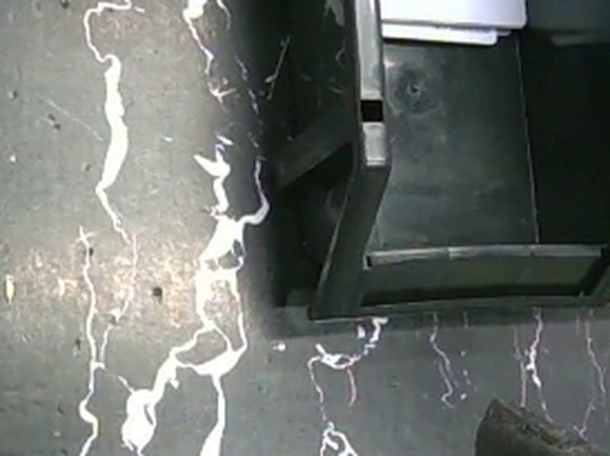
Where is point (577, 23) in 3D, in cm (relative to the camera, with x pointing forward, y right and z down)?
(34.3, 10.1, -7.6)

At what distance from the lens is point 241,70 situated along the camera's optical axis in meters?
0.332

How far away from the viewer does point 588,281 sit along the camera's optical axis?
32.5 cm

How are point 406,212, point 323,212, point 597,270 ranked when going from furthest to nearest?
point 406,212 > point 597,270 > point 323,212

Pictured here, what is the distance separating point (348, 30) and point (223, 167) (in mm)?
81

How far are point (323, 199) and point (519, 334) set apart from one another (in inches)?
4.35

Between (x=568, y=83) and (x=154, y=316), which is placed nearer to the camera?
(x=154, y=316)

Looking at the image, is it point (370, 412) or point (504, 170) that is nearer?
point (370, 412)

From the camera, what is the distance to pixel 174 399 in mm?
301

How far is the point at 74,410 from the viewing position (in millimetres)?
288

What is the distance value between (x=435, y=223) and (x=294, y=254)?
5.9cm

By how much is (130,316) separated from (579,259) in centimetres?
15.8

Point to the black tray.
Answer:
(297, 119)

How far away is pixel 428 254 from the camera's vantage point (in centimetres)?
29.0

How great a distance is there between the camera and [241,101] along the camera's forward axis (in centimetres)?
33.0

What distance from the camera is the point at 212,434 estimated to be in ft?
0.993

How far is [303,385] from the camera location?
318 millimetres

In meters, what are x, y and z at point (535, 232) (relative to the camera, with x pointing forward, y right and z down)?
(0.362, 0.092, 0.002)
